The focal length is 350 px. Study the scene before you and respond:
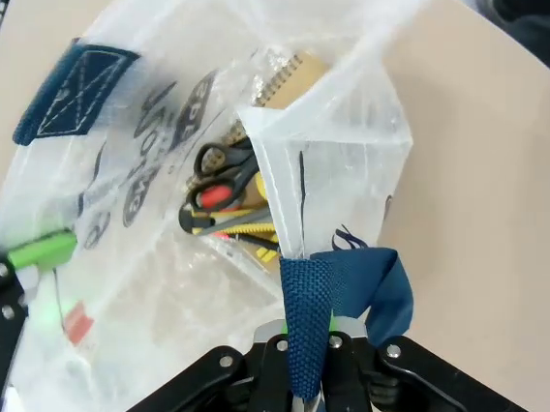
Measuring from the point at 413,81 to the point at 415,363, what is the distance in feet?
0.996

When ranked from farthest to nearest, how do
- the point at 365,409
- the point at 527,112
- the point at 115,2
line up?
the point at 115,2 → the point at 527,112 → the point at 365,409

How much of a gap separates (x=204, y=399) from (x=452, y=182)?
1.072 feet

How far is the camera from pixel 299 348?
96 millimetres

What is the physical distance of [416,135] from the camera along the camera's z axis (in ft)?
1.086

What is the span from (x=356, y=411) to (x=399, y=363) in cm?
2.3

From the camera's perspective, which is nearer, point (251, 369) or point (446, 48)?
point (251, 369)

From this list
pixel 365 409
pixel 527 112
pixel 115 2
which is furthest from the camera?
pixel 115 2

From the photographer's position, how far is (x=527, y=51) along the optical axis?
0.276 meters

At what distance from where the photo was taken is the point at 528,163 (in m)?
0.301

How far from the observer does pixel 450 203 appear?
1.100 feet

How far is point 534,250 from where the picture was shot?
1.040 feet

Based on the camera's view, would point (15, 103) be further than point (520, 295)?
Yes

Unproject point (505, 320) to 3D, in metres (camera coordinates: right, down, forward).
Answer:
(0.274, 0.132, 0.341)

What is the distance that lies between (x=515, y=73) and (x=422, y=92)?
10.7 cm

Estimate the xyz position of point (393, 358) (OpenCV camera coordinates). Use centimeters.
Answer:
(3.5, 4.4, 9.2)

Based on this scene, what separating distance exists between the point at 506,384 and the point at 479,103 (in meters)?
0.354

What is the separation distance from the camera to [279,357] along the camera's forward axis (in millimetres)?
98

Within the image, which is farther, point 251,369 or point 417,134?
point 417,134

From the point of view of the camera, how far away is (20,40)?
0.455m

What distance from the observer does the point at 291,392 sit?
3.35 inches

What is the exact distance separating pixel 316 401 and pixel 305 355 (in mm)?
14

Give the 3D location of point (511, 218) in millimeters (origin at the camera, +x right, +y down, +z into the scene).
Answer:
(252, 10, 318)
